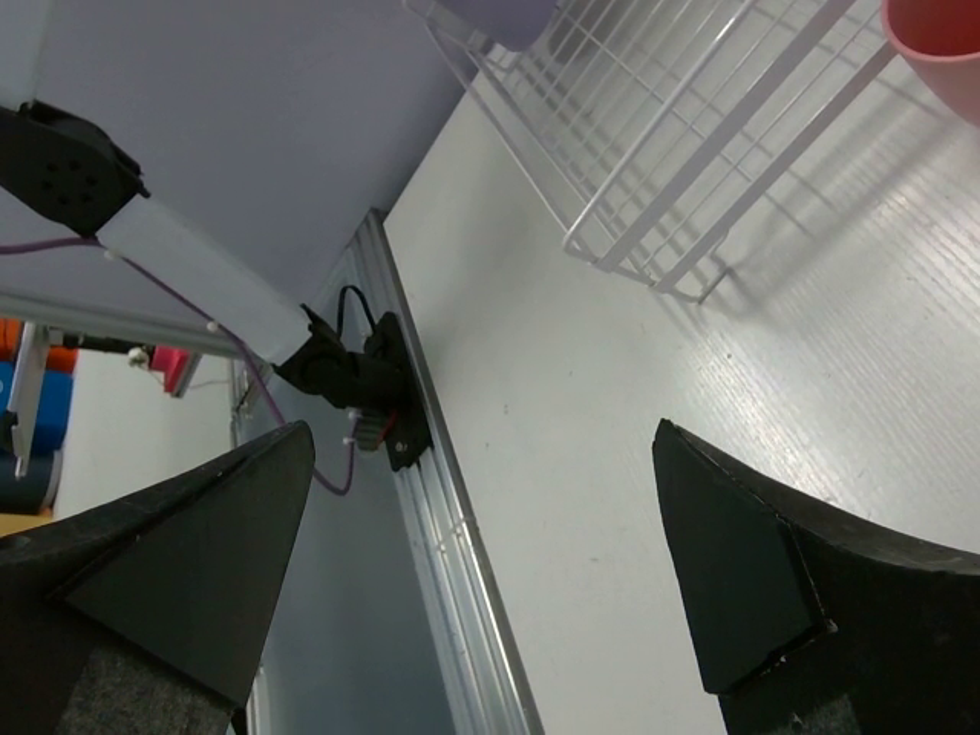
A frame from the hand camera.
**Question:** how far ahead of the gripper tips is the dish rack at pixel (640,182) along its axis
[A] 59.7 cm
[B] 33.8 cm
**Answer:** B

**Question:** how far ahead of the gripper tips is the coral-red plastic cup at pixel (934,31) along its axis
[A] 20.6 cm
[B] 10.7 cm
**Answer:** A

**Question:** how much do we shift the wrist sideways to center the fingers on the dish rack at pixel (640,182)
[A] 11.3 cm to the left
[B] 11.3 cm to the right
**Answer:** B

**Question:** What's the lateral misalignment of the coral-red plastic cup at pixel (934,31) relative to the jaws?
[A] 19.8 cm to the right
[B] 19.8 cm to the left
**Answer:** A

